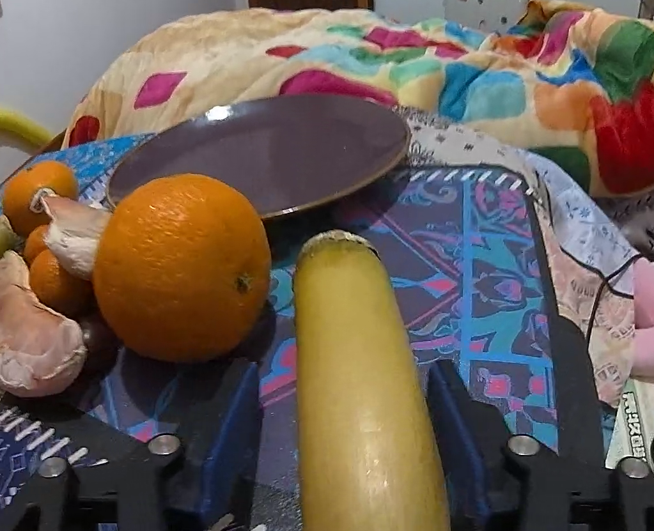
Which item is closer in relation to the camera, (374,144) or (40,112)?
(374,144)

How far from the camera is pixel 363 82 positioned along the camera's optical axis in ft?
1.536

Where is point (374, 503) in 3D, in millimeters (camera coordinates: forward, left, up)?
(73, -10, -51)

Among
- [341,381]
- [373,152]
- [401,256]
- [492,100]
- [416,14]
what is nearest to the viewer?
[341,381]

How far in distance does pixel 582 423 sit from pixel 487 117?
0.425 meters

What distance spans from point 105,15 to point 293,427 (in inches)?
76.37

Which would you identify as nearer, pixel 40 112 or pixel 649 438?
pixel 649 438

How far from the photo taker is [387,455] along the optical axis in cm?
8.2

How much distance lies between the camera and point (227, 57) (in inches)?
23.41

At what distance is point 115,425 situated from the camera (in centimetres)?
12.0

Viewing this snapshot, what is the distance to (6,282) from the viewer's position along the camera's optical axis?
0.146 m

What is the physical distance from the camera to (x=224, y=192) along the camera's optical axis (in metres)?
0.126

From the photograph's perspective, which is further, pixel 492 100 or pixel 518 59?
pixel 518 59

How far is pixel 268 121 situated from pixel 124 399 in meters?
0.241

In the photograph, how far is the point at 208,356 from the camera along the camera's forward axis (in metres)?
0.127

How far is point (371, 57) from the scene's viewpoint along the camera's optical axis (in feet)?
1.994

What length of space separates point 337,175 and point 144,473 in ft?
0.594

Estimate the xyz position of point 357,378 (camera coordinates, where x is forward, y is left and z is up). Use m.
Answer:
(0.100, -0.008, -0.029)

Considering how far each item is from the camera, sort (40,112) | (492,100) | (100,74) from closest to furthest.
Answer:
(492,100) < (40,112) < (100,74)

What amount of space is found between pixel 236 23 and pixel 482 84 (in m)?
0.585

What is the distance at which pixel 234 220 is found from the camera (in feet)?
0.405

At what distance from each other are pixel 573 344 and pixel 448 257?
0.068 meters

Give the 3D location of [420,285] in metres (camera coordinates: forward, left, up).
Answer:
(0.161, -0.039, -0.008)
